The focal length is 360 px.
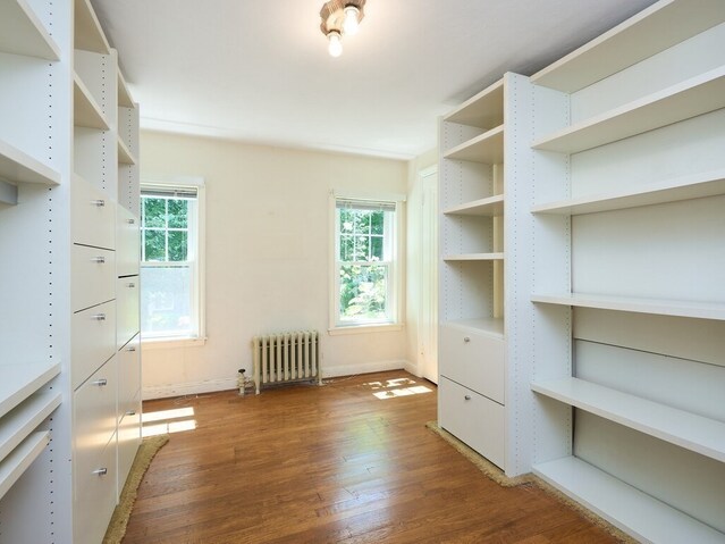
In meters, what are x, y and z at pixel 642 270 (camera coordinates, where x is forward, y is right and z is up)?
(1.81, 1.41, 0.01)

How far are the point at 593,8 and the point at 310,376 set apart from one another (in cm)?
338

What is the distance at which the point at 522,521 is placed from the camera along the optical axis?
1.70 metres

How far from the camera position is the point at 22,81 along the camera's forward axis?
1.13m

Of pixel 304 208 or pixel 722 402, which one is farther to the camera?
pixel 304 208

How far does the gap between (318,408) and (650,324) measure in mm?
2379

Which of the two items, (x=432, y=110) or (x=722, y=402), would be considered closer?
(x=722, y=402)

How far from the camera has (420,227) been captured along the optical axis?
3.88 metres

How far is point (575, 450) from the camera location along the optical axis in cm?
217

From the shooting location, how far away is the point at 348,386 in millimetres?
3580

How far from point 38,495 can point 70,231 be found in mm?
823

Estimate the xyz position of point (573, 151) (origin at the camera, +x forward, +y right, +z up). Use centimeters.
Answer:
(211, 124, 71)

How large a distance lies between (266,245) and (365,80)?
74.2 inches

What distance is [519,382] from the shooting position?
203 cm

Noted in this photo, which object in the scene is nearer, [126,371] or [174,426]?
[126,371]

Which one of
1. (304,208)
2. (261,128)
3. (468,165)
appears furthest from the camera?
(304,208)

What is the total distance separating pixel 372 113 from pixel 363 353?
2.47 m

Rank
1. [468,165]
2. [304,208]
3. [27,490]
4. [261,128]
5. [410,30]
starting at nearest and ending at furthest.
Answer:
[27,490]
[410,30]
[468,165]
[261,128]
[304,208]

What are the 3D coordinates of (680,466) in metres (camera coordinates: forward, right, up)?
(1.68, 1.49, -0.91)

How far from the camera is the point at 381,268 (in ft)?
13.6

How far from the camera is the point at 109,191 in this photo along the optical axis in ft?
5.73

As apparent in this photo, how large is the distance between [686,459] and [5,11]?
118 inches

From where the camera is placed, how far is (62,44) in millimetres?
1172
